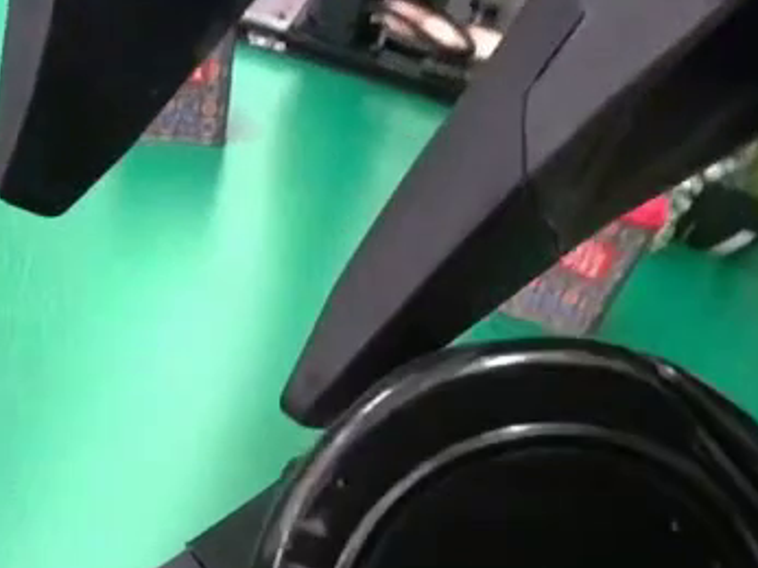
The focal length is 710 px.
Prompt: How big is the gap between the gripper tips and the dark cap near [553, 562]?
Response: 1.7 in

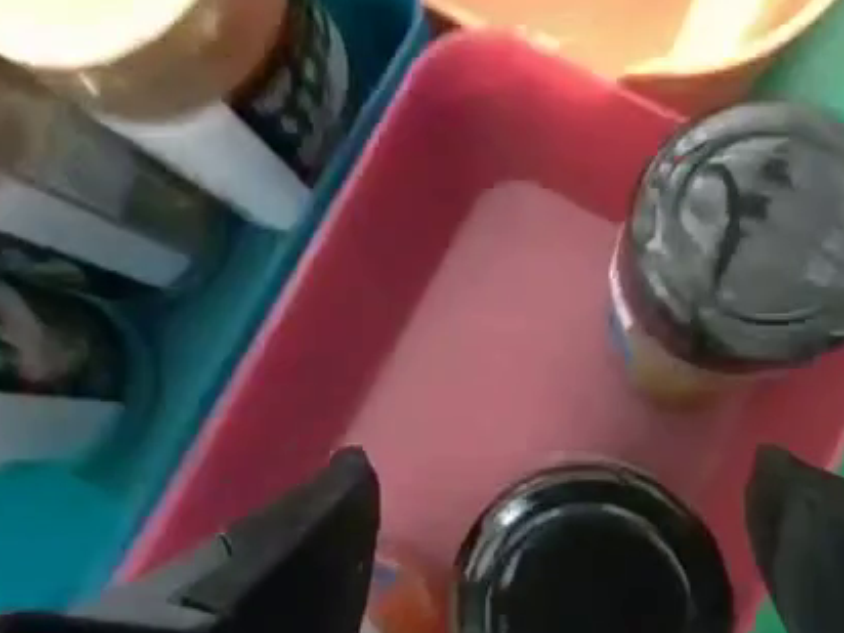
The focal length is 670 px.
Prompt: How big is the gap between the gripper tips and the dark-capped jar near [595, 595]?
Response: 0.8 in

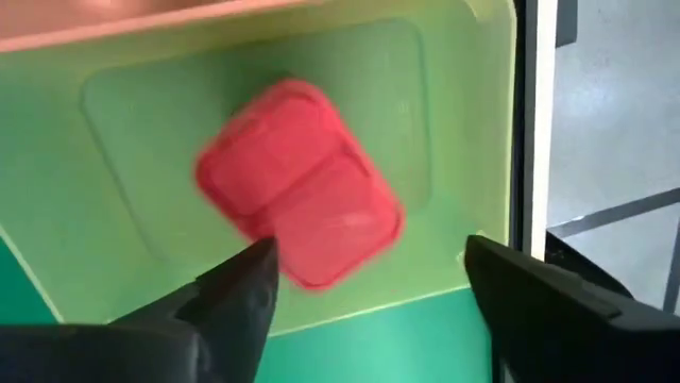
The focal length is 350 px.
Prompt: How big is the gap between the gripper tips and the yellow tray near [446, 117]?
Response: 3.7 in

